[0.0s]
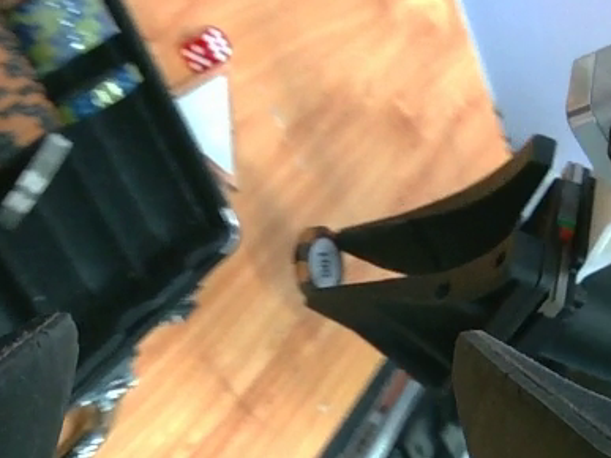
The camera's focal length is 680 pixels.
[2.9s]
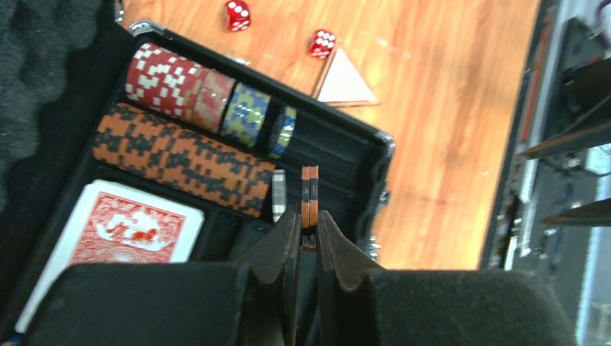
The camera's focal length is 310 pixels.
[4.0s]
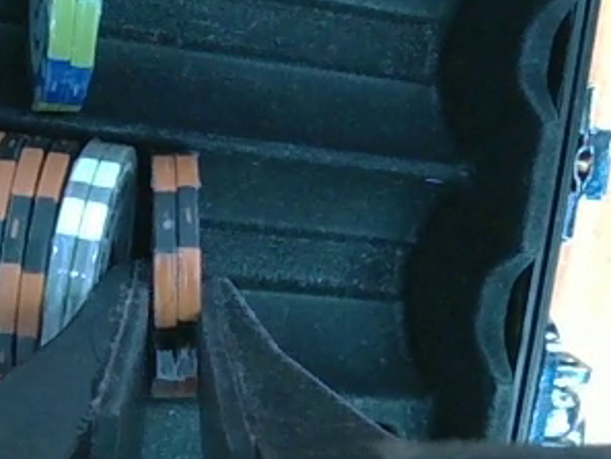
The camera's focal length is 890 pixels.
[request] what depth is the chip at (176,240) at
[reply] 132 mm
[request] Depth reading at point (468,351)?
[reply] 164 mm
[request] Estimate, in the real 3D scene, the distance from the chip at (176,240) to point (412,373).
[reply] 64 mm
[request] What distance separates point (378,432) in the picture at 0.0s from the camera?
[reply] 453 mm
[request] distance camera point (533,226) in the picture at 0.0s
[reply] 290 mm
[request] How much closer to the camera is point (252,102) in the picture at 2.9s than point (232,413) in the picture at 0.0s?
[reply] 145 mm
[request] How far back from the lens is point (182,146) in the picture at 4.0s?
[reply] 150 mm
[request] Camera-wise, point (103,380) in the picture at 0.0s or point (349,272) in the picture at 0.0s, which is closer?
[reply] Point (103,380) in the picture at 0.0s
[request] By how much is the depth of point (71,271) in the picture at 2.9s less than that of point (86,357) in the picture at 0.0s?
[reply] 211 mm
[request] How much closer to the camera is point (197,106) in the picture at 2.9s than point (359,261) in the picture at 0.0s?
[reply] 195 mm
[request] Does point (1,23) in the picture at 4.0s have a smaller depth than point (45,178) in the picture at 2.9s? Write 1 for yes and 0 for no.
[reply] 1
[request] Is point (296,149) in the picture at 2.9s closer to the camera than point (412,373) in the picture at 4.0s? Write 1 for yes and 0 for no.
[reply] 0
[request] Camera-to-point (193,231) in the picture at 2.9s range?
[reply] 204 mm
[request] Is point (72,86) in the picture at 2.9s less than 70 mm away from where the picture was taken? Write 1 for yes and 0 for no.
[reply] 0
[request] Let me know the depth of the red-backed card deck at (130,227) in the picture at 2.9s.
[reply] 192 mm
